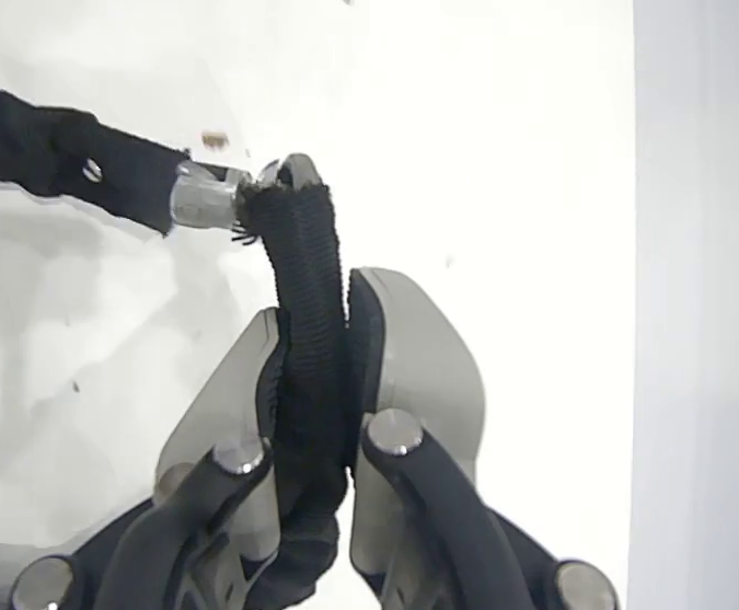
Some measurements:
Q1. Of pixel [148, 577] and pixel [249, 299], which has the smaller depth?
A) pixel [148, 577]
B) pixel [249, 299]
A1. A) pixel [148, 577]

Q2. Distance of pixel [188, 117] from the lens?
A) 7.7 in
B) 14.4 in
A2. A) 7.7 in

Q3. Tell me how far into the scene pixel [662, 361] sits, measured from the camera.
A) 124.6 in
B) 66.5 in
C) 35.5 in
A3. B) 66.5 in

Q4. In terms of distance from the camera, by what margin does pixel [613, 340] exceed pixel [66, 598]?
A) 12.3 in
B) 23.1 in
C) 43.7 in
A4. A) 12.3 in

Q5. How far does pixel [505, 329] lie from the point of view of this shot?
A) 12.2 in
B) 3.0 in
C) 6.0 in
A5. A) 12.2 in

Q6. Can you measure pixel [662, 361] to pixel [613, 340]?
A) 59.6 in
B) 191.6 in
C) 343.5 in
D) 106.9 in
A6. A) 59.6 in

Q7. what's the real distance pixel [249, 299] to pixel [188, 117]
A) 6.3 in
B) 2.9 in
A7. B) 2.9 in

